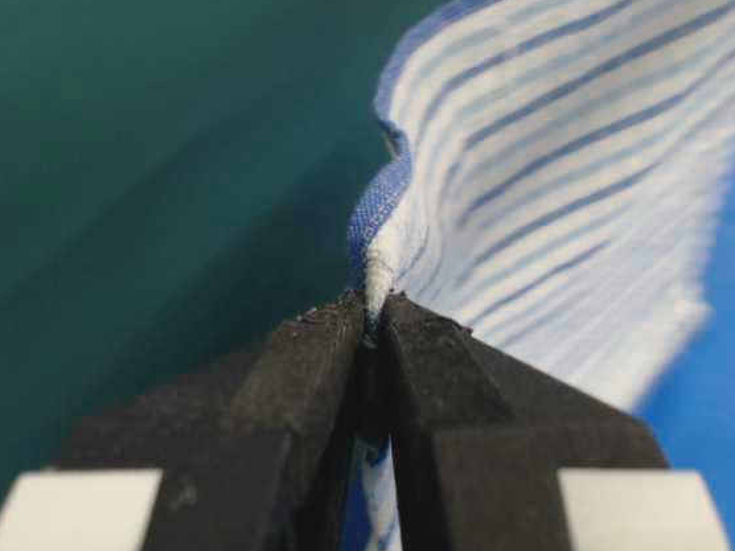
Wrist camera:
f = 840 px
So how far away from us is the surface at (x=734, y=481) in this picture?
38.0 centimeters
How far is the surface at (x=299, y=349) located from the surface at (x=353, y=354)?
2.1 centimeters
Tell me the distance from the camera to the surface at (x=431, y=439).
9.3 centimeters
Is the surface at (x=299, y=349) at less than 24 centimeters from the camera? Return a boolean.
True
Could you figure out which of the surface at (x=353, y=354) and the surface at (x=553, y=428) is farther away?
The surface at (x=353, y=354)
